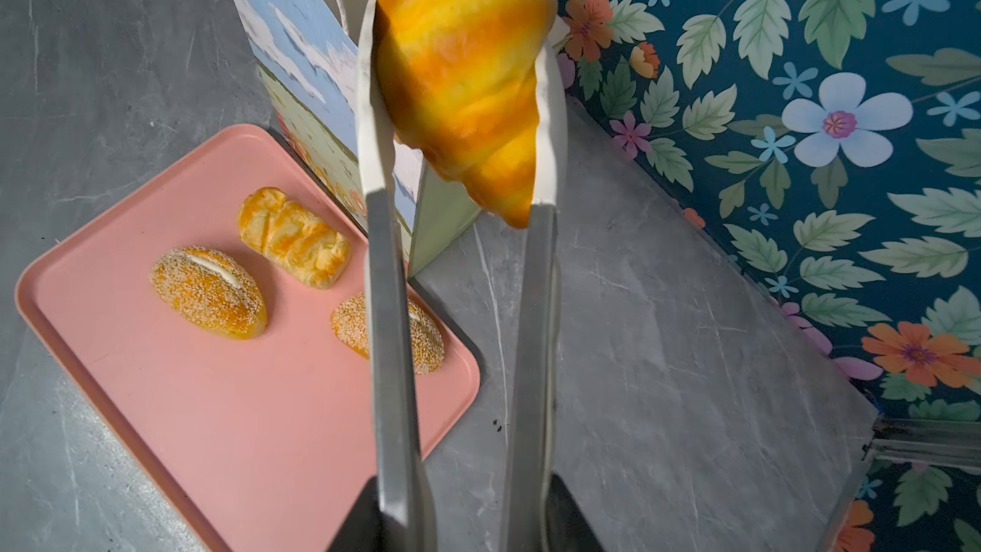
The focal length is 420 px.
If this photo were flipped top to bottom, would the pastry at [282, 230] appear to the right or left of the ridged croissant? Left
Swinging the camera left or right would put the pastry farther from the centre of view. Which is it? Right
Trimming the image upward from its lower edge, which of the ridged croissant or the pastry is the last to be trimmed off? The ridged croissant
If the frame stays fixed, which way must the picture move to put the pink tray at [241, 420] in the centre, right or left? Right
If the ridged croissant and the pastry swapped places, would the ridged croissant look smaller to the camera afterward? Yes
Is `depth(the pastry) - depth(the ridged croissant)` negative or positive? Positive
